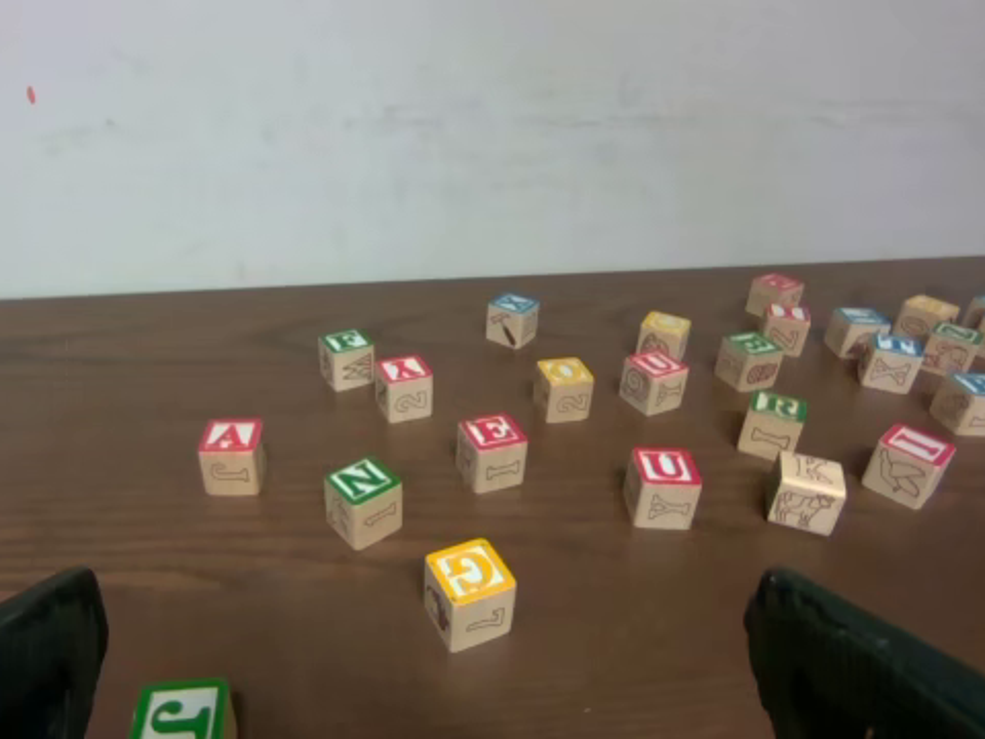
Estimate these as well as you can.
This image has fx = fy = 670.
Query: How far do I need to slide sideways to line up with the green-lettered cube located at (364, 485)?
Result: Compared with the fingertips, the green-lettered cube located at (364, 485) sits off to the side by 28 mm to the left.
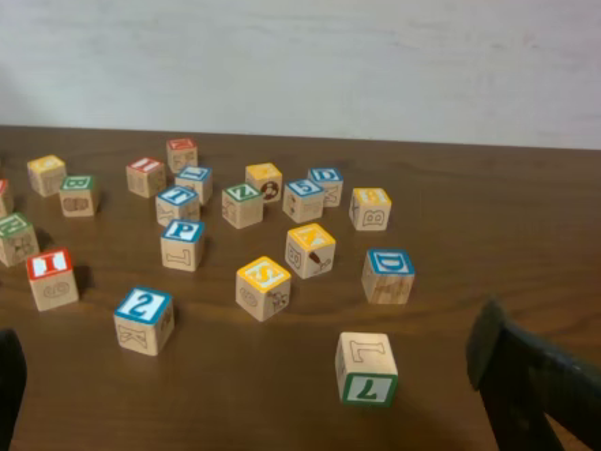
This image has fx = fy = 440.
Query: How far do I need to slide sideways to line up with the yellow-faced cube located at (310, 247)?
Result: Compared with the fingertips, the yellow-faced cube located at (310, 247) sits off to the side by 52 mm to the right.
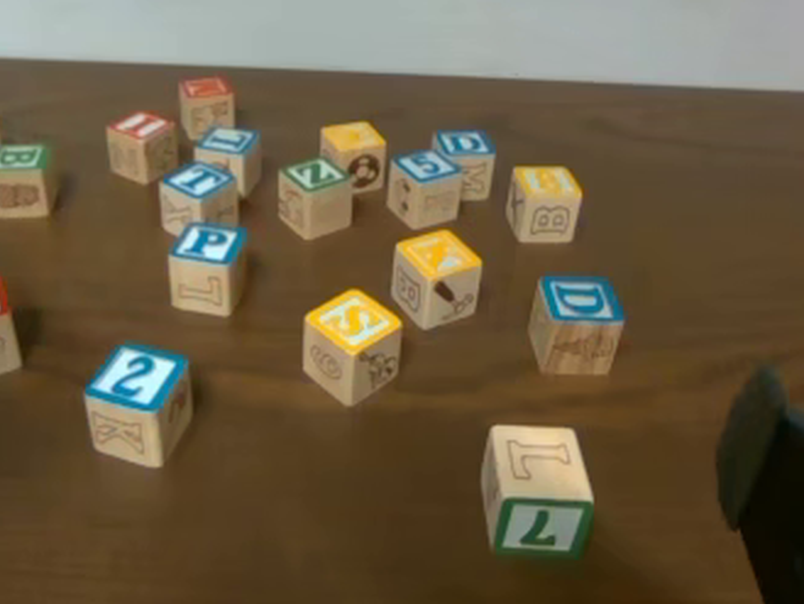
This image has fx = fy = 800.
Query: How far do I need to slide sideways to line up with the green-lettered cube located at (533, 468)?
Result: Compared with the fingertips, the green-lettered cube located at (533, 468) sits off to the side by 71 mm to the right.
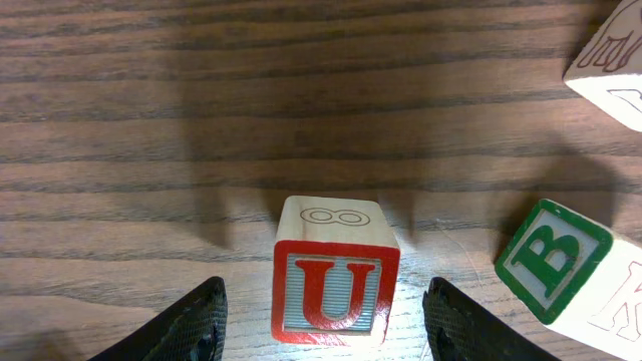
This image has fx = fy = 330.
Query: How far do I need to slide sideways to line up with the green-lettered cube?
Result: Compared with the fingertips, the green-lettered cube sits off to the side by 66 mm to the right.
